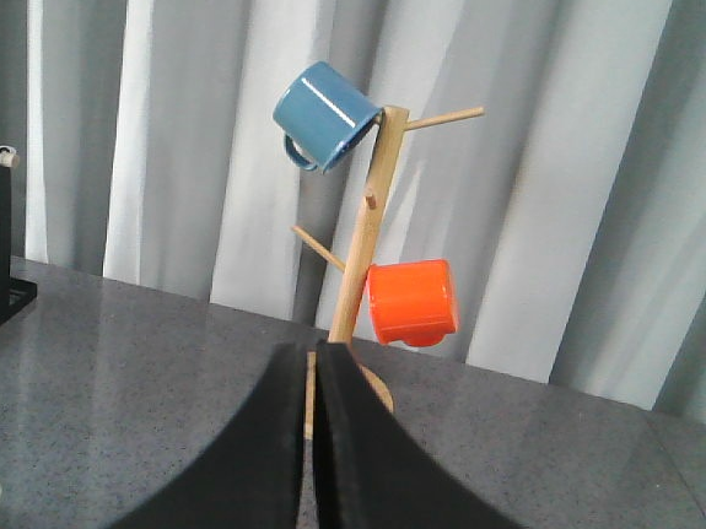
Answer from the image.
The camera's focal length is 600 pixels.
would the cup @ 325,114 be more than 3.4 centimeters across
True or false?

true

